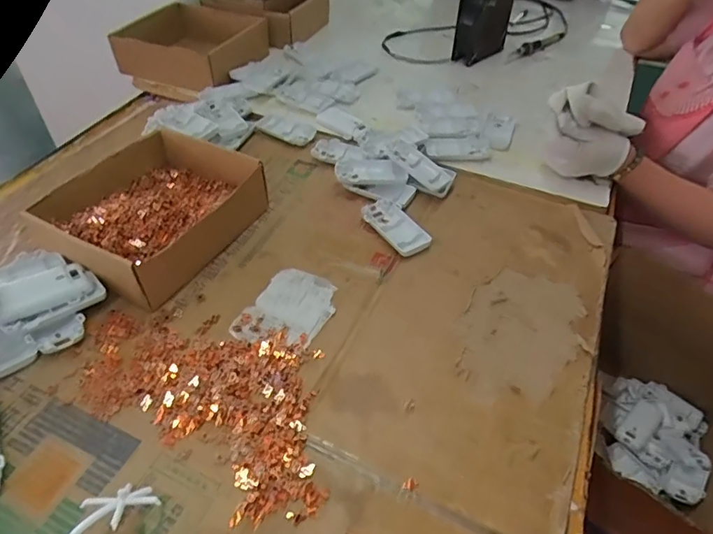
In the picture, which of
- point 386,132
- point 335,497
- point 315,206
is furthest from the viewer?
point 386,132

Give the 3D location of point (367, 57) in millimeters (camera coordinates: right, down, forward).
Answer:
(19, -369, 906)

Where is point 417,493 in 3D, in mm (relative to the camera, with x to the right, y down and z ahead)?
(50, 184, 416)

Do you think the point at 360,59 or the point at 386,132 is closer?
the point at 386,132

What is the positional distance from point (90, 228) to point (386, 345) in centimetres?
33.5

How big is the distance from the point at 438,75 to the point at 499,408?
0.621m

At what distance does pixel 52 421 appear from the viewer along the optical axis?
450mm

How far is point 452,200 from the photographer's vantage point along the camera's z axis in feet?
2.230

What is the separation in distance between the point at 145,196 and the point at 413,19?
0.694 meters

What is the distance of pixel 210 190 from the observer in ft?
2.140

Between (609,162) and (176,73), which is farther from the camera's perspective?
(176,73)

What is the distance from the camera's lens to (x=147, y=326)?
52.3cm

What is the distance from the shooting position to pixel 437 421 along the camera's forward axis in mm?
460

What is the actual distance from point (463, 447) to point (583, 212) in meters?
0.376

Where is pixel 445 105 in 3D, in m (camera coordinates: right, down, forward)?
(0.136, -0.247, 0.783)

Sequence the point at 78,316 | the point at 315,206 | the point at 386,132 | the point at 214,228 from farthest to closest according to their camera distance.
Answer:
the point at 386,132 > the point at 315,206 > the point at 214,228 > the point at 78,316

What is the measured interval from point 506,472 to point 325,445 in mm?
154

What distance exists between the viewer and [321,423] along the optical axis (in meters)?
0.455

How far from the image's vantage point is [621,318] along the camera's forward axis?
84.1 centimetres

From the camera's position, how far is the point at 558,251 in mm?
616

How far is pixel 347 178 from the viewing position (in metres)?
0.667

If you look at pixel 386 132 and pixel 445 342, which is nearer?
pixel 445 342

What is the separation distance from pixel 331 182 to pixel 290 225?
0.098 meters
